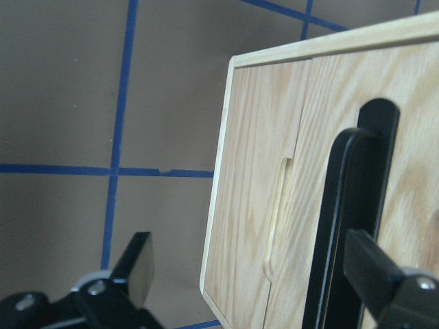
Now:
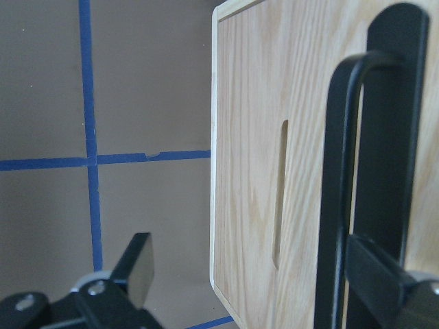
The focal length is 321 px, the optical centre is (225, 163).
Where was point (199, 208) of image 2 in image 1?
[197, 221]
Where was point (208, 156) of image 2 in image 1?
[211, 176]
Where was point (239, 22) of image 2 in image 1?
[254, 74]
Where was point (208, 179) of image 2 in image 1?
[209, 197]
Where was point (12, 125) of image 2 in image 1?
[52, 135]
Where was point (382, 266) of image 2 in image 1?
on the gripper
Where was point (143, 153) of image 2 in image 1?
[157, 169]
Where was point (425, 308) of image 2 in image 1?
on the gripper
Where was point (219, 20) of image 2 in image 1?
[235, 68]
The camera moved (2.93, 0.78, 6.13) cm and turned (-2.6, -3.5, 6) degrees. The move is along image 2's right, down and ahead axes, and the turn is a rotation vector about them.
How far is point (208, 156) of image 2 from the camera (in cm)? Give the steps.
In image 1: (211, 176)
Lens distortion: small
With the camera's turn undone = (211, 176) rotated by (2.6, 3.5, -6) degrees = (231, 162)
Disparity in x = 231 - 208 = 23 px
Pixels from centre = 231 - 225 = 6 px
Depth = (focal length × move right - pixels from centre × move ahead) / disparity = (321 × 2.93 - 6 × 6.13) / 23 = (940.53 - 36.78) / 23 = 903.75 / 23 = 39.3 cm
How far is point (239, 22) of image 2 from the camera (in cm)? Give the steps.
In image 1: (254, 74)
Lens distortion: small
With the camera's turn undone = (254, 74) rotated by (2.6, 3.5, -6) degrees = (264, 54)
Disparity in y = 54 - 22 = 32 px
Pixels from centre = 54 - 163 = -109 px
Depth = (focal length × move down - pixels from centre × move ahead) / disparity = (321 × 0.78 - (-109) × 6.13) / 32 = (250.38 - (-668.17)) / 32 = 918.55 / 32 = 28.7 cm
